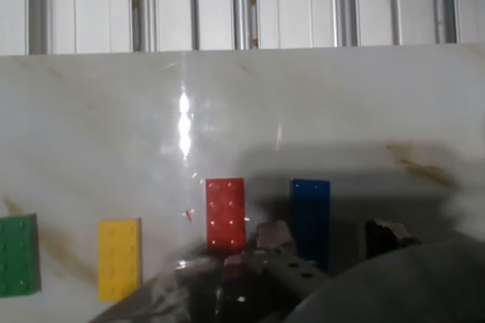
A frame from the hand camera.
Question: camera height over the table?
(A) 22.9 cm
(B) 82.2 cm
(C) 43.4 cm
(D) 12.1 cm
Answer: (A)

